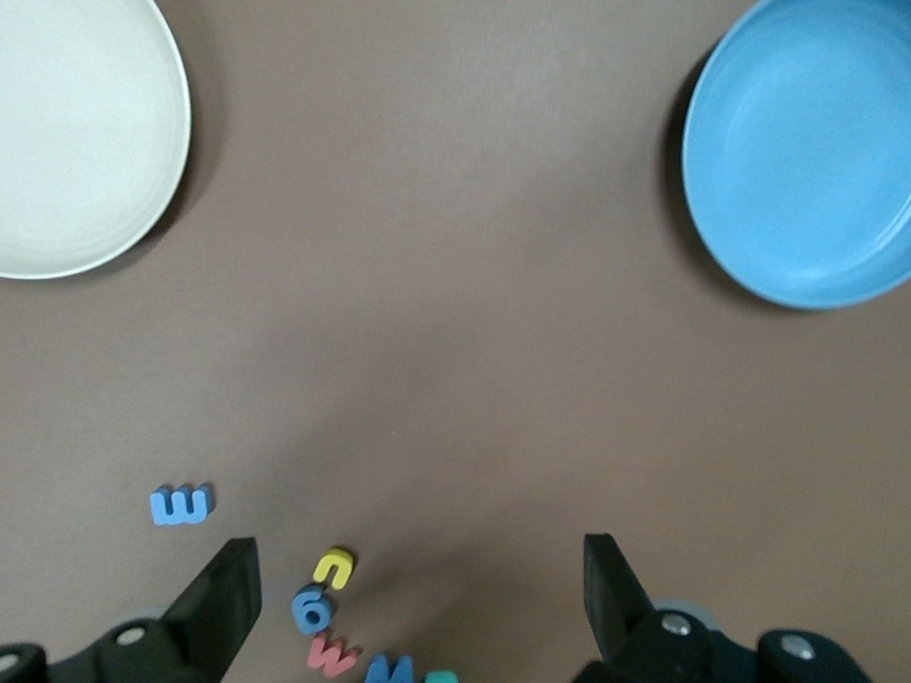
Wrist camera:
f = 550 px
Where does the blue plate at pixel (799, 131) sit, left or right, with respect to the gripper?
right
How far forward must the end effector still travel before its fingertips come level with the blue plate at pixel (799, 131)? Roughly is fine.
8 inches
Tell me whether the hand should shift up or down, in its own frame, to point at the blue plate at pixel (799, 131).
up
